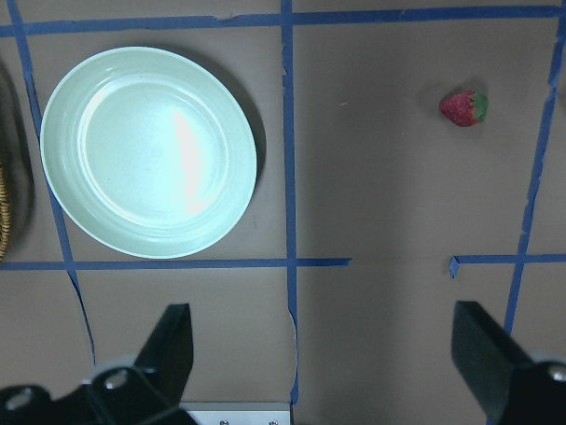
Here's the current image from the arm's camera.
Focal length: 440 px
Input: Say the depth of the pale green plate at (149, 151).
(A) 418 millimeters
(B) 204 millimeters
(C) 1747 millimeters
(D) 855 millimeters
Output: (A) 418 millimeters
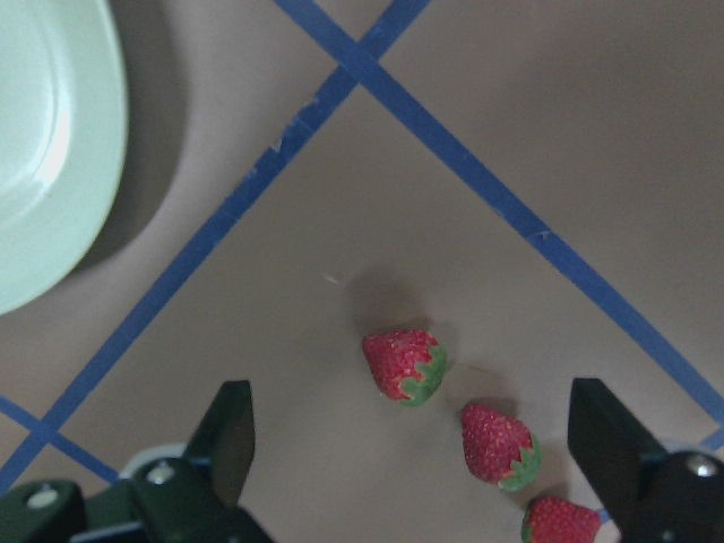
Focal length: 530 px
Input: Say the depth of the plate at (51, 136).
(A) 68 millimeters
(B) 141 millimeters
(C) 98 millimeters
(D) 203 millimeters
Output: (D) 203 millimeters
